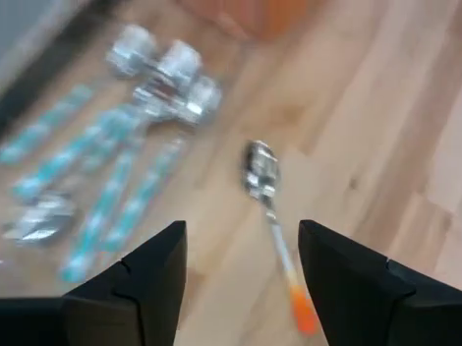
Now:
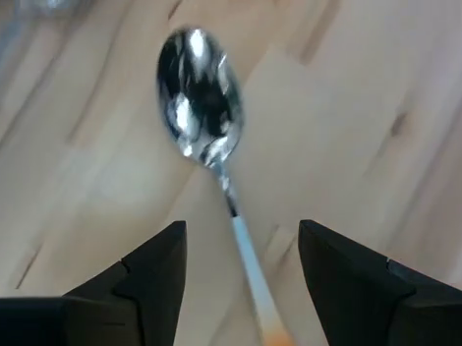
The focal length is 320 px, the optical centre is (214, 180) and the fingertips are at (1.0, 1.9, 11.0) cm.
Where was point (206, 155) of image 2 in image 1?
[261, 194]
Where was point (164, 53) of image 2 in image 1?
[245, 152]
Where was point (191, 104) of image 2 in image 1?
[255, 172]
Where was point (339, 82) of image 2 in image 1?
[324, 163]
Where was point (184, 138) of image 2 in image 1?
[251, 186]
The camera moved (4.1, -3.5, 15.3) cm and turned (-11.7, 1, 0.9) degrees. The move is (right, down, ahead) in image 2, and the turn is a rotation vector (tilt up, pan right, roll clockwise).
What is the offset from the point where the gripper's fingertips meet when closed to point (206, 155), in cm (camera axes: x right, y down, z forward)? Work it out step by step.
In image 1: (261, 194)
Lens distortion: small
Corrected for the turn = (261, 194) rotated by (11.7, -1, -0.9) degrees = (256, 128)
Parallax in x = 256 − 206 = 50 px
Pixels from centre = 256 − 214 = 42 px
Depth = (focal length × move right − pixels from centre × move ahead) ÷ parallax = (320 × 4.1 − 42 × 15.3) ÷ 50 = (1312 − 642.6) ÷ 50 = 669.4 ÷ 50 = 13.4 cm
Right of the camera = (x − centre x) × depth ÷ focal length = (206 − 214) × 13.4 ÷ 320 = -0.3 cm
Down from the camera = (y − centre y) × depth ÷ focal length = (155 − 180) × 13.4 ÷ 320 = -1.0 cm
From the fingertips = (right, down, depth) − fingertips = (-0.3, -1.0, 13.4) − (1.0, 1.9, 11.0) = (-1.3, -2.9, 2.4) cm
Between the fingers? no
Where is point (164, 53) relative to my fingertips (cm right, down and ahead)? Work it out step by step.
In image 1: (245, 152)
Lens distortion: small
Corrected for the turn = (245, 152) rotated by (11.7, -1, -0.9) degrees = (239, 84)
Parallax in x = 239 − 164 = 75 px
Pixels from centre = 239 − 214 = 25 px
Depth = (focal length × move right − pixels from centre × move ahead) ÷ parallax = (320 × 4.1 − 25 × 15.3) ÷ 75 = (1312 − 382.5) ÷ 75 = 929.5 ÷ 75 = 12.4 cm
Right of the camera = (x − centre x) × depth ÷ focal length = (164 − 214) × 12.4 ÷ 320 = -1.9 cm
Down from the camera = (y − centre y) × depth ÷ focal length = (53 − 180) × 12.4 ÷ 320 = -4.9 cm
From the fingertips = (right, down, depth) − fingertips = (-1.9, -4.9, 12.4) − (1.0, 1.9, 11.0) = (-2.9, -6.8, 1.4) cm
Between the fingers? no
